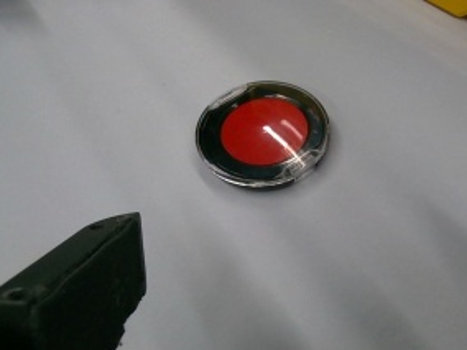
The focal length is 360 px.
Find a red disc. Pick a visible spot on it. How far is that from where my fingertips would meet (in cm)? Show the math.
Where the fingertips would meet: at (310, 217), depth: about 11.2 cm
Red disc: at (263, 127), depth: about 16.8 cm
Forward = object depth - fingertip depth = 16.8 - 11.2 = 5.6 cm
Right of the fingertips: about -1.7 cm
Down from the fingertips: about -3.9 cm
Total distance = sqrt(forward^2 + right^2 + down^2) = sqrt(5.6^2 + (-1.7)^2 + (-3.9)^2) = 7.0 cm
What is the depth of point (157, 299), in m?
0.14
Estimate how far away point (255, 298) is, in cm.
13.3
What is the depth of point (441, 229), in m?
0.14
